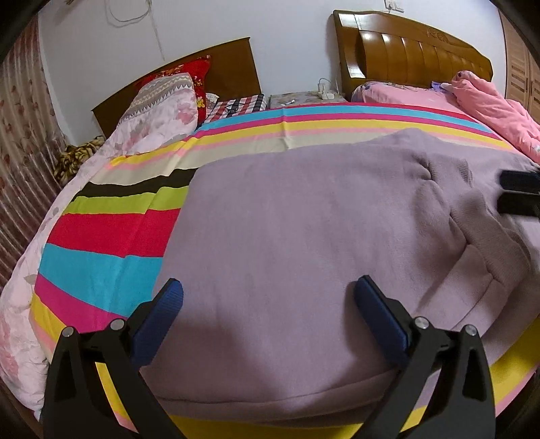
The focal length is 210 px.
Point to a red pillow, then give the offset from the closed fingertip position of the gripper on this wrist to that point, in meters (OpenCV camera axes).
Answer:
(196, 73), offset (-0.458, -0.973, 0.887)

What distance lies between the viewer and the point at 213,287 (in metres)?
0.102

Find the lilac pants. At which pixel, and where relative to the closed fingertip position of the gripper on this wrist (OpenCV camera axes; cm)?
(304,236), offset (2.0, -2.6, -1.2)

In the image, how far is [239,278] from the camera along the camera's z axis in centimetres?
10.6

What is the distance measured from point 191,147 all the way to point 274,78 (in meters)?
1.288

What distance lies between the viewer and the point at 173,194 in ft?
0.776

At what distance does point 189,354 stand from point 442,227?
0.158 m

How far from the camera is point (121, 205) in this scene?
0.242m

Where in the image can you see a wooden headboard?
[415, 54]

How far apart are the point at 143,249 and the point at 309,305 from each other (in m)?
0.169

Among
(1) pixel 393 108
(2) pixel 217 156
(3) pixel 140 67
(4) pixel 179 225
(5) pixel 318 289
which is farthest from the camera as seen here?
(3) pixel 140 67

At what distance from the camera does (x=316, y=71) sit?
1.198 m

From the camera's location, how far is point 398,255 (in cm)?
10.1

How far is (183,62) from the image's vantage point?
1.072 m

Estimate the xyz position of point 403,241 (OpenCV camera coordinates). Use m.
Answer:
(0.079, 0.012, 0.104)

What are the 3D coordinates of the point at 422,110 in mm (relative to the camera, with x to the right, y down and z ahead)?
(383, -277, 360)

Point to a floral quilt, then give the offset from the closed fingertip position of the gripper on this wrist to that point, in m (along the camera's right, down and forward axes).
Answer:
(152,115), offset (-0.642, -0.622, 0.785)

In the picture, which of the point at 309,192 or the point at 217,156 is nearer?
the point at 309,192

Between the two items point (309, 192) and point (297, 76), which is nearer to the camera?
point (309, 192)

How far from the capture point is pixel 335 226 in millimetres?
119

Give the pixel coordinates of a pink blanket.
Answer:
(493, 105)

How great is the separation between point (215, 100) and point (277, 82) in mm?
462
